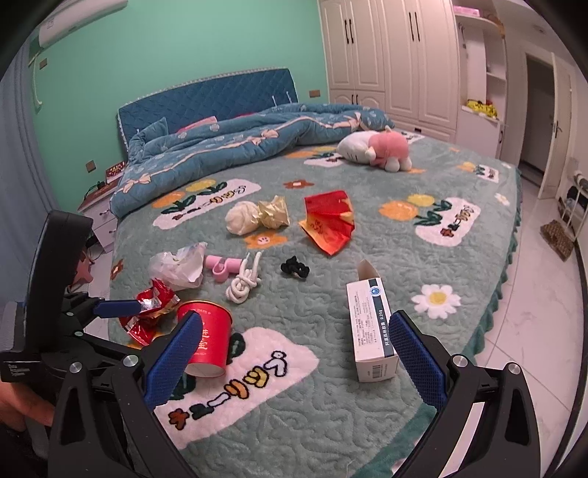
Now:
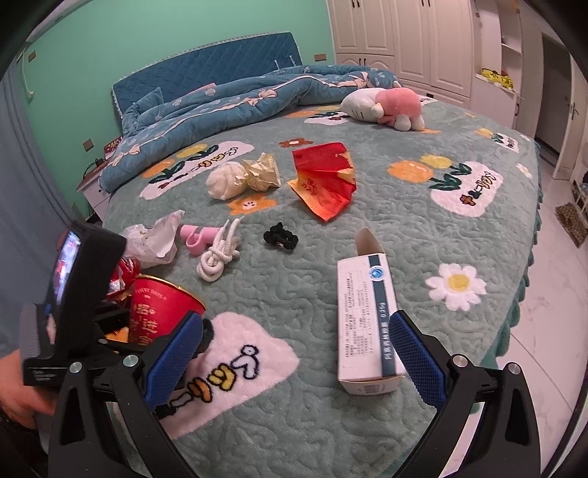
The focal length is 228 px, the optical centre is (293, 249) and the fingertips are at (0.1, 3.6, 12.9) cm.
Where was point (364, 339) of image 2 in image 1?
[370, 333]
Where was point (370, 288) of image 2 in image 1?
[371, 301]
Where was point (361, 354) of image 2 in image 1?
[368, 343]
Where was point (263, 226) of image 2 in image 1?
[278, 258]
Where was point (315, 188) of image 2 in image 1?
[321, 228]
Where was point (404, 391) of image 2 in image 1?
[400, 377]
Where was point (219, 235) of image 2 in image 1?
[244, 265]
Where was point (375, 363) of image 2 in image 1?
[379, 348]
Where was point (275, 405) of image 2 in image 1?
[302, 394]
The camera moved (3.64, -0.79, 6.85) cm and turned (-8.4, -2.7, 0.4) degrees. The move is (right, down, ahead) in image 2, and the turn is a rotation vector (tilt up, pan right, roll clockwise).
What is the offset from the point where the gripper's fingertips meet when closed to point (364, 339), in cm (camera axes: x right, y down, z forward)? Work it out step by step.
In image 1: (370, 333)
Lens distortion: too large to triangulate
Depth by eye ≈ 13.3 cm
Right of the camera ≈ 4.6 cm
Down from the camera ≈ 5.8 cm
From the fingertips = (right, down, depth) - fingertips = (4.6, 5.8, 13.3) - (0.1, 3.6, 12.9) = (4.5, 2.2, 0.4) cm
Would closing now pinch that exact spot? no
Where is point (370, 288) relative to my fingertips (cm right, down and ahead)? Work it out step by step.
In image 1: (371, 301)
Lens distortion: too large to triangulate
Depth by eye ≈ 15.9 cm
Right of the camera ≈ 5.7 cm
Down from the camera ≈ 2.9 cm
From the fingertips = (right, down, depth) - fingertips = (5.7, 2.9, 15.9) - (0.1, 3.6, 12.9) = (5.6, -0.7, 3.0) cm
Would closing now pinch that exact spot? no
